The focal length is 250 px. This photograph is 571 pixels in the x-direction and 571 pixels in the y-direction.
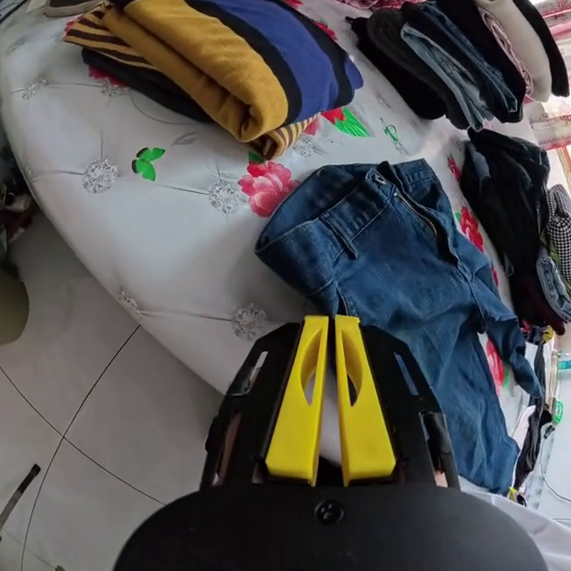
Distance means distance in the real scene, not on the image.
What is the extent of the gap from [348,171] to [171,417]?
0.968 meters

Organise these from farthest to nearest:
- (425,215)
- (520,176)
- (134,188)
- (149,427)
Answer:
(149,427) → (520,176) → (425,215) → (134,188)

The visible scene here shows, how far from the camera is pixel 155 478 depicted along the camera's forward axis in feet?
2.390

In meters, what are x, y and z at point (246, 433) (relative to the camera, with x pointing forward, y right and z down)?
(0.067, -0.013, 0.042)

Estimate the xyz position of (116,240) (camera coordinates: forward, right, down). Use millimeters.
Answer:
(190, -142, -40)

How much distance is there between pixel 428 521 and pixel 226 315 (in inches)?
8.05

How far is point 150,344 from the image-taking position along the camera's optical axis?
33.97 inches

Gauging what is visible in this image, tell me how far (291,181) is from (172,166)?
0.127 meters

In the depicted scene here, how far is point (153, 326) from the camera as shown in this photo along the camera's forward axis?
0.210 m

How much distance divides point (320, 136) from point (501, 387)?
0.756 meters

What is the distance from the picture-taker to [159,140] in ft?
0.698

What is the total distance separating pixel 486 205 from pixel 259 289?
62.6cm

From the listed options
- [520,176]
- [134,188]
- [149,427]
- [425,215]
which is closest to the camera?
[134,188]

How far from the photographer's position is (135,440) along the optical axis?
743mm

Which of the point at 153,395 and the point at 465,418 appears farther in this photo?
the point at 153,395

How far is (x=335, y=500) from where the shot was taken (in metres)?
0.042

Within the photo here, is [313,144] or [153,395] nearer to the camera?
[313,144]

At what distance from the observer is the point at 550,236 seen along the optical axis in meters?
0.459

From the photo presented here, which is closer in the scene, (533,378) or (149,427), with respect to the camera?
(533,378)

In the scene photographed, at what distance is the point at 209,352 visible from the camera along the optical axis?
0.714ft

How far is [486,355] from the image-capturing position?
464mm

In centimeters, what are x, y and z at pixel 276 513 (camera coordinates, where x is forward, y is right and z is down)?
(4.1, -0.5, 4.9)
